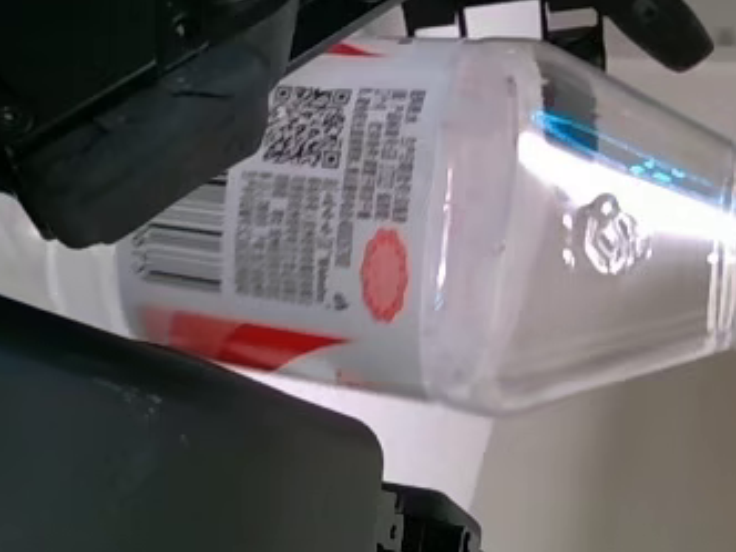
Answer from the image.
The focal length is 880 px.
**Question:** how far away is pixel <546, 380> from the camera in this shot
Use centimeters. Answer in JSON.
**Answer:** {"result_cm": 11.8}

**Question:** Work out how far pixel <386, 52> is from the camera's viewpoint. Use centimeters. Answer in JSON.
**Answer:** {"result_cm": 12.1}

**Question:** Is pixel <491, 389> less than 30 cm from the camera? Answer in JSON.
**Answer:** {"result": true}

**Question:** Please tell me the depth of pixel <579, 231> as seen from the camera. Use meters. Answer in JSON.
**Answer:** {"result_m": 0.111}

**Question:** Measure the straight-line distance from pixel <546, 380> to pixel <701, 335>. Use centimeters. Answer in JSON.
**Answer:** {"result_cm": 2.0}

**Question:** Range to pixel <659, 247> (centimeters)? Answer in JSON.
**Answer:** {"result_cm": 11.1}

